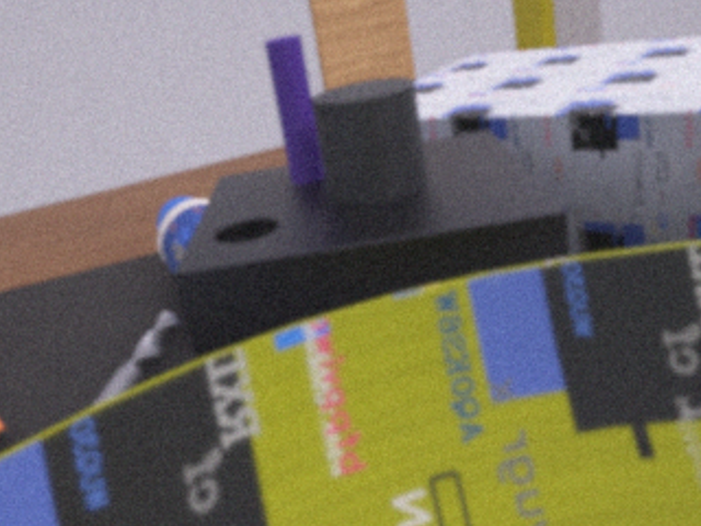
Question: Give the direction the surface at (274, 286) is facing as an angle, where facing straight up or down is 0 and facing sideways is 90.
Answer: 90°

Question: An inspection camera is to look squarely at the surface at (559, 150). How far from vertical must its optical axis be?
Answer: 90°

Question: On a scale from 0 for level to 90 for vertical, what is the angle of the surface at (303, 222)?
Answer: 0°

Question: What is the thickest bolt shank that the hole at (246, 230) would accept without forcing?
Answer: 0.9 in

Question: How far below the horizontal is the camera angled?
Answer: 22°

